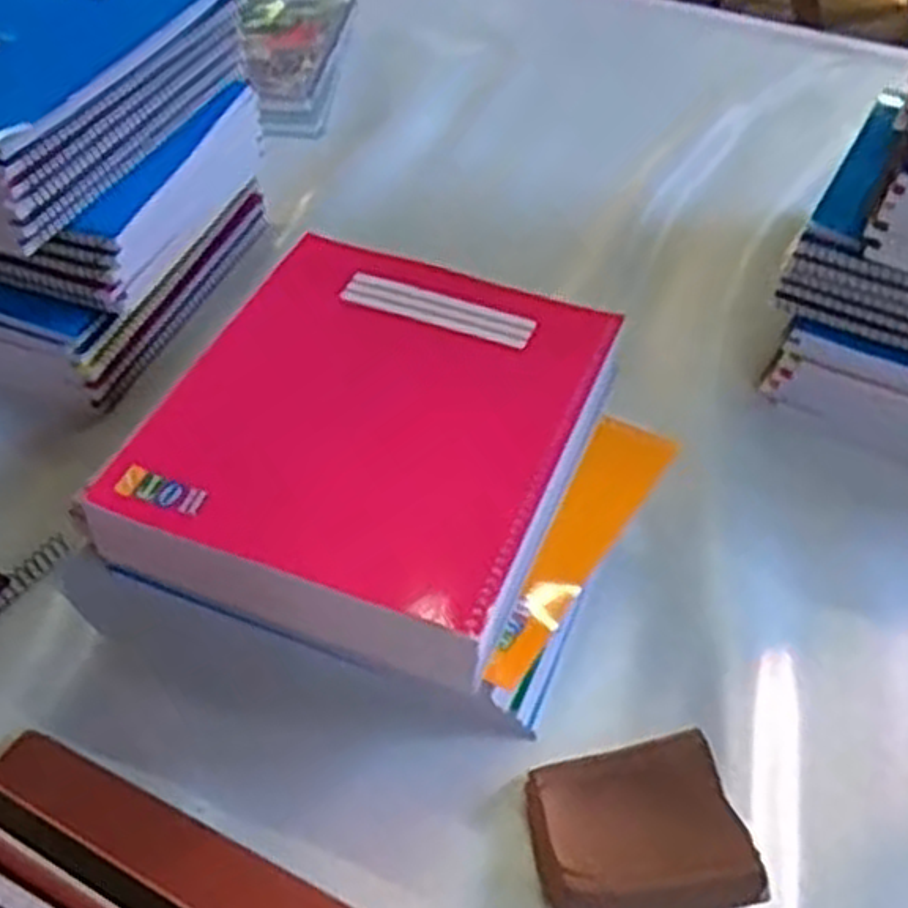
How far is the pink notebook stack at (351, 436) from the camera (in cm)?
56.3
